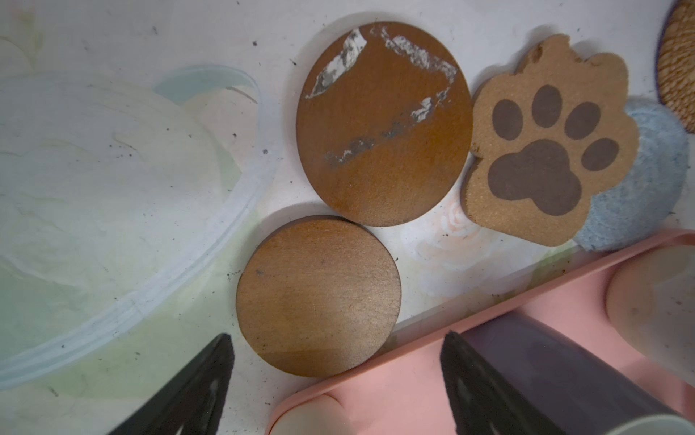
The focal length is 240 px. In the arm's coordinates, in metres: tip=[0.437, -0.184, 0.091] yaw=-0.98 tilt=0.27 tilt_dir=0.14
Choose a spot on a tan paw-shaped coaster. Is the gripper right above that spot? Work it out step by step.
Tan paw-shaped coaster: pixel (545, 158)
Spot straight below the gripper: (328, 268)
Offset right in the picture ~ 0.152 m
Offset up in the picture ~ 0.065 m
Picture right, in the arm's axes = (cos(yaw), sin(yaw)) = (cos(-0.98), sin(-0.98)) = (0.557, -0.830)
Picture up, in the arm's axes = (-sin(yaw), cos(yaw)) = (0.830, 0.557)
Move = offset right * picture right + offset up * picture up = 0.152 * (0.557, -0.830) + 0.065 * (0.830, 0.557) = (0.139, -0.090) m
New position = tip + move = (0.437, -0.184) + (0.139, -0.090) = (0.576, -0.274) m
Length of the move = sqrt(0.139**2 + (-0.090)**2) = 0.166 m
Lined up (within 0.02 m)? 0.166 >= 0.02, so no
